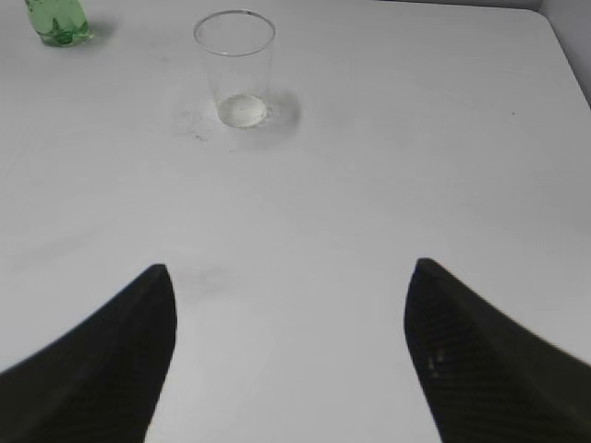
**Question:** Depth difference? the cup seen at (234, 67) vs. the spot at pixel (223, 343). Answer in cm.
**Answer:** 8.5

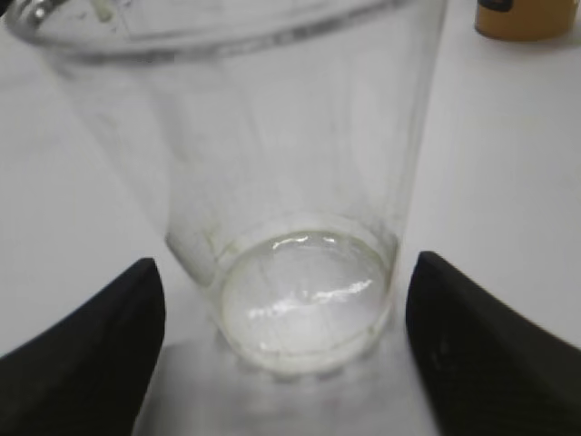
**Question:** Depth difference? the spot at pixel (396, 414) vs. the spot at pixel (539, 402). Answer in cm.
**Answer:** 3.3

